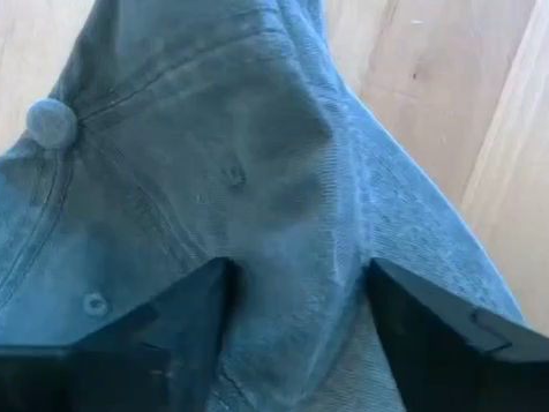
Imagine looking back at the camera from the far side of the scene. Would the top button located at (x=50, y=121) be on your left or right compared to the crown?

right

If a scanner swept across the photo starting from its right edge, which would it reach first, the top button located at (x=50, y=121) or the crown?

the crown

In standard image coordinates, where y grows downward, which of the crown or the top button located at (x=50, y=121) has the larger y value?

the crown

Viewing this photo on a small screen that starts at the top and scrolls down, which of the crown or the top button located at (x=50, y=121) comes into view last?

the crown

